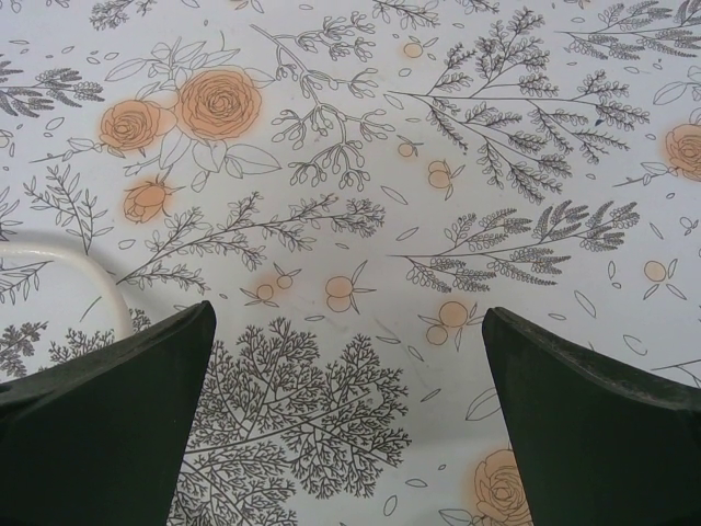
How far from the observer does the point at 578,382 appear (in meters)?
0.087

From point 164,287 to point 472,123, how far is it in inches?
6.10

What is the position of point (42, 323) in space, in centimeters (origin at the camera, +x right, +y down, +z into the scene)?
(-12.5, 2.5, 17.2)

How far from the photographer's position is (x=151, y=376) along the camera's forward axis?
10.4 centimetres

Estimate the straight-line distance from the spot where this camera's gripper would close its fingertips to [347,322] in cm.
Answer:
2.6

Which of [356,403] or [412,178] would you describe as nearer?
[356,403]

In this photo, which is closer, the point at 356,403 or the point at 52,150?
the point at 356,403

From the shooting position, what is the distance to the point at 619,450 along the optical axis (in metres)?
0.074

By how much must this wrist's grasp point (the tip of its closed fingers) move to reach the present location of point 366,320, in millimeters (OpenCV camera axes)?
(7, 5, 26)

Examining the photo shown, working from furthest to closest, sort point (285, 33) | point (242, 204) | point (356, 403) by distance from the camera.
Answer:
point (285, 33) > point (242, 204) > point (356, 403)

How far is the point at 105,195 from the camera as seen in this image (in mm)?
187

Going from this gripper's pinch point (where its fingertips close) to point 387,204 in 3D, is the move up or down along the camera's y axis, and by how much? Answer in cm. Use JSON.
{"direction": "up", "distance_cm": 4.4}

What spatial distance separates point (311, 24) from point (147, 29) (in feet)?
0.266

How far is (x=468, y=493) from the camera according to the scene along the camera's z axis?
15.9 centimetres

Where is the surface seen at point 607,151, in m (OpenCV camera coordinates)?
(0.118, -0.051, 0.198)

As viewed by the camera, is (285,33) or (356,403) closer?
(356,403)

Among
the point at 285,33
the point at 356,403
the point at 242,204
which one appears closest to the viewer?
the point at 356,403

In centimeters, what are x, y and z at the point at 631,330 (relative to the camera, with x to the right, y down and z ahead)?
(11.5, 2.8, 17.6)

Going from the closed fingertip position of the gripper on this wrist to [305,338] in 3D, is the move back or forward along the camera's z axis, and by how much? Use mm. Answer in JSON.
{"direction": "forward", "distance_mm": 24}

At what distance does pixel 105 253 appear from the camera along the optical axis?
0.180 meters

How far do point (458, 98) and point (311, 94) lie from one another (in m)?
0.070

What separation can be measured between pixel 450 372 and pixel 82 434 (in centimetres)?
12.8

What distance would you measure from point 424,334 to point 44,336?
0.500 ft

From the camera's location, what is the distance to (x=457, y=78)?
20.7 centimetres

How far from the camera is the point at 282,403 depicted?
0.166m

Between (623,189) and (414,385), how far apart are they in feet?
0.426

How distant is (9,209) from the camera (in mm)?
185
